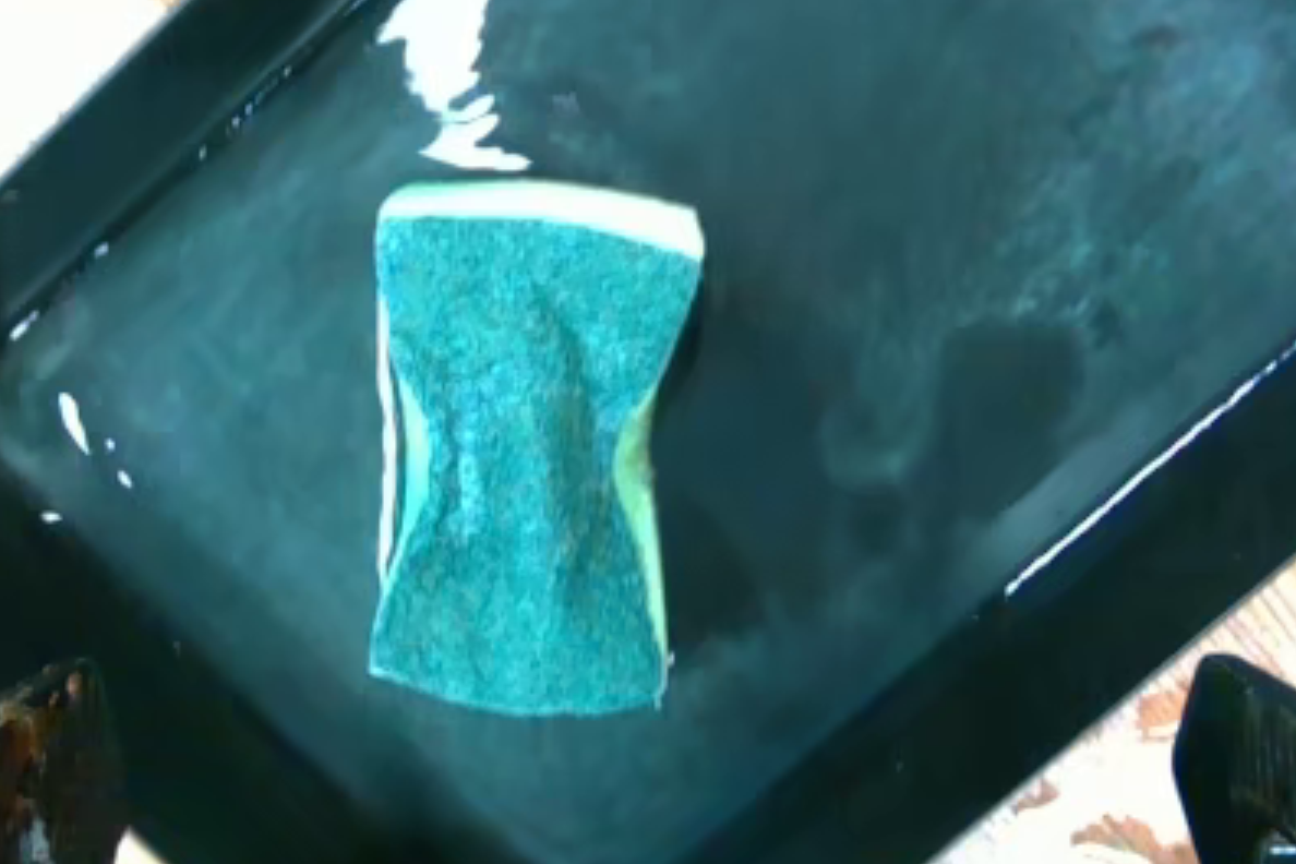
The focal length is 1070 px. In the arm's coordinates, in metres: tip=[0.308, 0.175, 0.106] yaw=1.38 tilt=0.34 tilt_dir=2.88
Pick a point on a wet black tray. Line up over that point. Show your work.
Wet black tray: pixel (1078, 142)
Where the gripper would land: (635, 485)
Error right in the picture ≈ 0.085 m
Error up in the picture ≈ 0.061 m
Picture right, in the arm's axes = (cos(yaw), sin(yaw)) = (cos(1.38), sin(1.38)) = (0.190, 0.982)
Picture up, in the arm's axes = (-sin(yaw), cos(yaw)) = (-0.982, 0.190)
Move = error right · picture right + error up · picture up = 0.085 · (0.190, 0.982) + 0.061 · (-0.982, 0.190) = (-0.044, 0.095) m
New position = tip + move = (0.308, 0.175) + (-0.044, 0.095) = (0.264, 0.270) m
Distance to move = √((-0.044)² + 0.095²) = 0.105 m
Lined up to begin with (within 0.02 m)? 0.105 ≥ 0.02, so no
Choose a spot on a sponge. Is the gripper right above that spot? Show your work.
Sponge: pixel (531, 459)
Where the gripper would land: (635, 485)
Error right in the picture ≈ -0.017 m
Error up in the picture ≈ 0.005 m
Picture right, in the arm's axes = (cos(yaw), sin(yaw)) = (cos(1.38), sin(1.38)) = (0.190, 0.982)
Picture up, in the arm's axes = (-sin(yaw), cos(yaw)) = (-0.982, 0.190)
Move = error right · picture right + error up · picture up = -0.017 · (0.190, 0.982) + 0.005 · (-0.982, 0.190) = (-0.008, -0.016) m
New position = tip + move = (0.308, 0.175) + (-0.008, -0.016) = (0.300, 0.159) m
Distance to move = √((-0.008)² + (-0.016)²) = 0.018 m
Lined up (within 0.02 m)? 0.018 < 0.02, so yes
